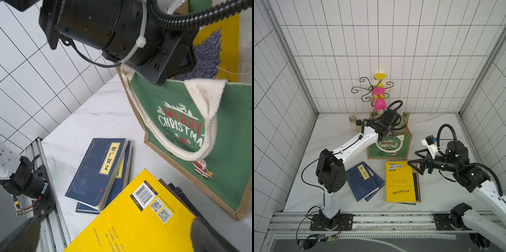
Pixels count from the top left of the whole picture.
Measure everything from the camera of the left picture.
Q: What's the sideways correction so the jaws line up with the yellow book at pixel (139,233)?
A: Just about 3.5 cm to the right.
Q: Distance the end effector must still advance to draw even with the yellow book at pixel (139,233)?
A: 8.4 cm from the fingertips.
